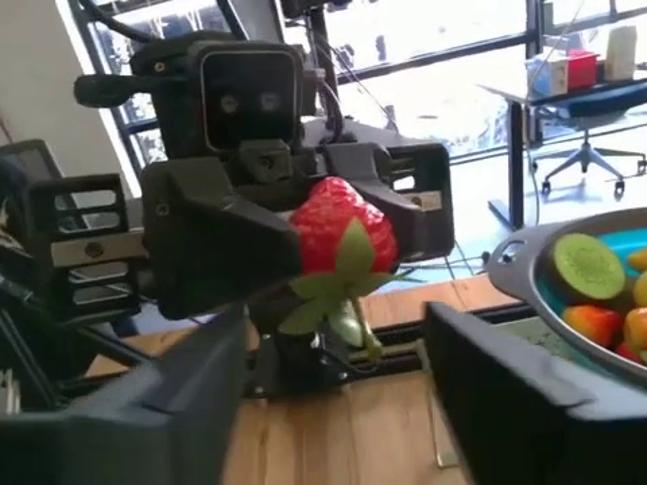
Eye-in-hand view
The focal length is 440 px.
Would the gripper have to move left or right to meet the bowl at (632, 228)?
Right
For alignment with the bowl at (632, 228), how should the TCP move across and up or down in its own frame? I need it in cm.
Right by 23.9 cm, down by 5.0 cm
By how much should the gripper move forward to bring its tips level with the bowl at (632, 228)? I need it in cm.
21.5 cm
